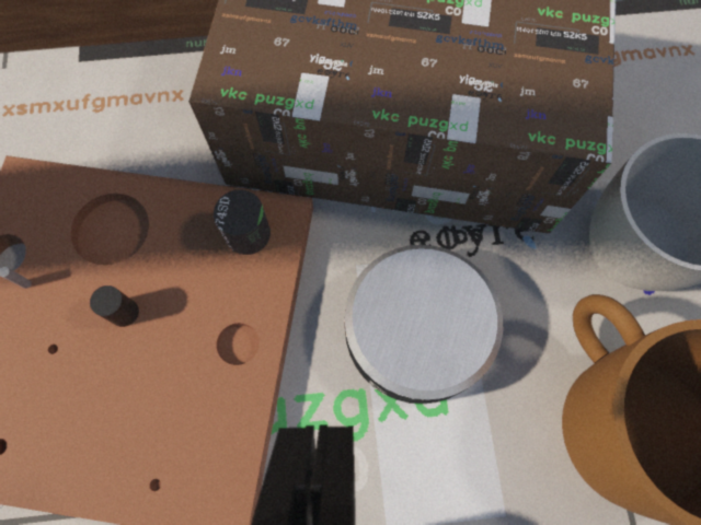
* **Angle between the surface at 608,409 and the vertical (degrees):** 0
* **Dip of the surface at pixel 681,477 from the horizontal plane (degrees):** 0
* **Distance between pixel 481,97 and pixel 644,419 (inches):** 8
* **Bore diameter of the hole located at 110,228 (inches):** 2
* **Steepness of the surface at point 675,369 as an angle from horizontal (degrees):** 84
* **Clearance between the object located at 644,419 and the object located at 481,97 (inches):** 2
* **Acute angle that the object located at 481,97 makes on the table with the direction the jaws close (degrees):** 11
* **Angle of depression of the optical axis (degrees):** 71
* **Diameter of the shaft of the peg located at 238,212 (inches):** 1
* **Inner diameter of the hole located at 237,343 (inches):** 1
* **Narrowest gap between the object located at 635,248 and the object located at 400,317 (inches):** 3
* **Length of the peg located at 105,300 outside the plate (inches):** 1
